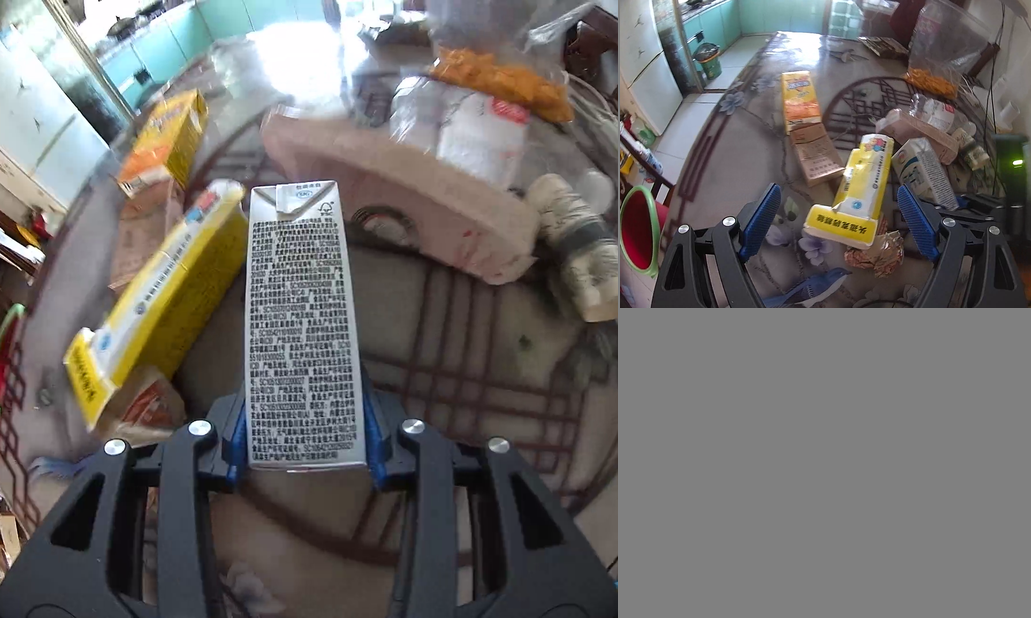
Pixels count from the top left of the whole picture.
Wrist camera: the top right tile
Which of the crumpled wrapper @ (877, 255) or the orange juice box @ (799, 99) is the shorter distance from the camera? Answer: The crumpled wrapper.
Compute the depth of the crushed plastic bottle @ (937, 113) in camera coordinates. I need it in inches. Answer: About 11.6 inches.
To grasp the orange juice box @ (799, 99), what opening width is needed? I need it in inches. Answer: About 2.3 inches.
